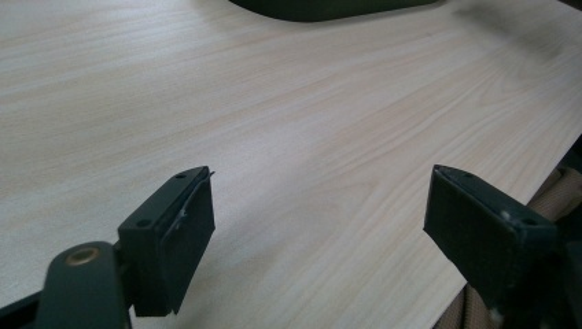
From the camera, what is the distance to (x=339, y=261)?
0.141m

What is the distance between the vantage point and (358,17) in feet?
0.817

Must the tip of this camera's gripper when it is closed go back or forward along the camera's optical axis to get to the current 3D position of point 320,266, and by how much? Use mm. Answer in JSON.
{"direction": "forward", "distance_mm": 24}

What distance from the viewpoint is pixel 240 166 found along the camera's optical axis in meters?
0.150

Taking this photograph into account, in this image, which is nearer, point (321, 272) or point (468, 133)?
point (321, 272)

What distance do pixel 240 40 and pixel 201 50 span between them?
0.094ft

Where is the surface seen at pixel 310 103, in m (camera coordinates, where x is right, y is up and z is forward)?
(0.013, 0.038, 0.185)

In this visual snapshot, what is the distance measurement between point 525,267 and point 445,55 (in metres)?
0.245

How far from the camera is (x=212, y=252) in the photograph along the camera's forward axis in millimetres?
126

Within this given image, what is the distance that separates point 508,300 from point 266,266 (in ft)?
0.288

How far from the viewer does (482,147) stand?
21.2 centimetres

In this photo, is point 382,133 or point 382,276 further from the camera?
point 382,133

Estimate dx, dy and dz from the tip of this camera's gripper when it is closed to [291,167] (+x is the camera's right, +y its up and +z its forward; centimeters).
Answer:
(-1.0, 0.5, 4.6)

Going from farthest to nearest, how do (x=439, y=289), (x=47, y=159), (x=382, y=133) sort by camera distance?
(x=382, y=133) > (x=439, y=289) > (x=47, y=159)

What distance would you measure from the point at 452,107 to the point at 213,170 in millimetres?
187

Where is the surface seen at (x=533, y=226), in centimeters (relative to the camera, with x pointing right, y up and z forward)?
(5.2, -1.3, 6.3)

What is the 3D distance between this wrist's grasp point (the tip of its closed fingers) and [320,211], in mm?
42

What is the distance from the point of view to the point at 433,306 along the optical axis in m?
0.143

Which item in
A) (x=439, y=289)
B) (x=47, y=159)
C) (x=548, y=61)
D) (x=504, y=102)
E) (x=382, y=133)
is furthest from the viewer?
(x=548, y=61)

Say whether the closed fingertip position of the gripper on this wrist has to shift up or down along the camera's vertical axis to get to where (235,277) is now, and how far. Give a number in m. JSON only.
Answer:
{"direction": "down", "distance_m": 0.041}

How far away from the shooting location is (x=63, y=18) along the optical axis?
6.41 inches

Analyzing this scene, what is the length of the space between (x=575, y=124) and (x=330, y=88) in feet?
0.801

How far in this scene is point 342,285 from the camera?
0.135 m

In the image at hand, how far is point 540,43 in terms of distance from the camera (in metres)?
0.336

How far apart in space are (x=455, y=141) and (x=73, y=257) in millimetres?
220

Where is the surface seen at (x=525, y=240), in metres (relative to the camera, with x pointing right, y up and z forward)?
(0.050, -0.016, 0.063)

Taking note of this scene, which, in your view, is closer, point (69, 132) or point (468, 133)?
point (69, 132)
